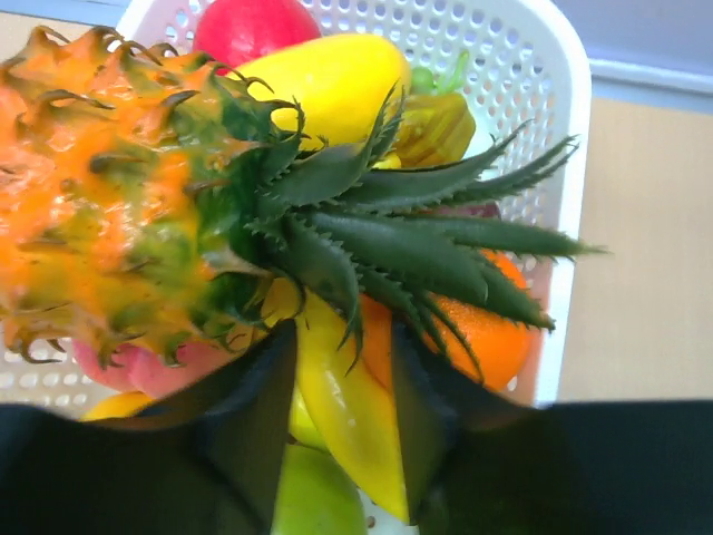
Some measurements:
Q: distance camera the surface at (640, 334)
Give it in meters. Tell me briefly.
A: 0.267 metres or so.
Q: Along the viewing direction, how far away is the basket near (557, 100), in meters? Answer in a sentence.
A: That's 0.219 metres.
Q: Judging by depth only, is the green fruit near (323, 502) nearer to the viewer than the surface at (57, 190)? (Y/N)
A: N
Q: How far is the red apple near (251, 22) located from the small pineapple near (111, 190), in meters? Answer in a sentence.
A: They're about 0.182 metres apart.
